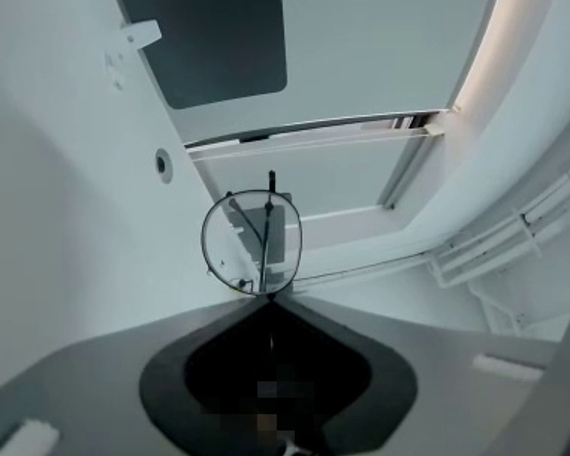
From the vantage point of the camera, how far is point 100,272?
0.671 ft

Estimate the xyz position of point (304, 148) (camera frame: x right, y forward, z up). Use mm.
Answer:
(77, 831, 305)

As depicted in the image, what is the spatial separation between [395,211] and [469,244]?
2.796 ft

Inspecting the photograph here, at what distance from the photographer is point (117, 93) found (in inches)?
8.91

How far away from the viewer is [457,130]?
737mm

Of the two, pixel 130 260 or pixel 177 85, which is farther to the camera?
pixel 177 85

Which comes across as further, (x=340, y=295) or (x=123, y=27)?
(x=340, y=295)

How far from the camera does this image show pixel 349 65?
47.3 centimetres

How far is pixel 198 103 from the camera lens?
366 mm

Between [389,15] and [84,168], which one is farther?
[389,15]

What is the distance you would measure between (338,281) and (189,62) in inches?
75.41

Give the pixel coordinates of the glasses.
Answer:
[252,242]

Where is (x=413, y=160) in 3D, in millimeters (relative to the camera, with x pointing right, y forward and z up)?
(633, 987, 312)

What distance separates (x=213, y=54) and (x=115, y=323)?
0.405m

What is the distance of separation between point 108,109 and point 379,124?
0.952 m

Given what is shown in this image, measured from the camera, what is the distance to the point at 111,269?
22.3 cm

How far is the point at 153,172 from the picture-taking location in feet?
1.094

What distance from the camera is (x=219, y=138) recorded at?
2.239 feet
